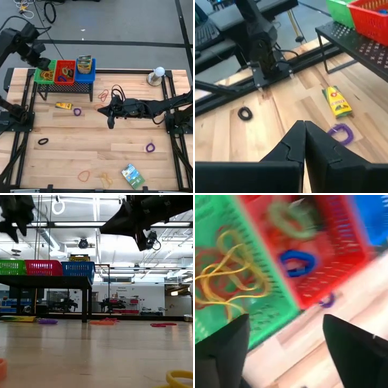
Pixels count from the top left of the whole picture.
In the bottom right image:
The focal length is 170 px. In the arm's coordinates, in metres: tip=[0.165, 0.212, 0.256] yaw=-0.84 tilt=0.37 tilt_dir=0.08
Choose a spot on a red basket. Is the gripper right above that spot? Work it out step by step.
Red basket: at (324, 243)
Spot straight below the gripper: (259, 303)
Gap right in the image ≈ 0.096 m
Gap up in the image ≈ 0.082 m
Image right, in the arm's axes = (cos(yaw), sin(yaw)) = (cos(-0.84), sin(-0.84)) = (0.667, -0.745)
Image up, in the arm's axes = (-sin(yaw), cos(yaw)) = (0.745, 0.667)
Move = gap right × image right + gap up × image up = 0.096 × (0.667, -0.745) + 0.082 × (0.745, 0.667) = (0.125, -0.017) m
Goal = tip + move = (0.165, 0.212) + (0.125, -0.017) = (0.290, 0.195) m
Distance to move = √(0.125² + (-0.017)²) = 0.126 m
Lined up (within 0.02 m)? 0.126 ≥ 0.02, so no
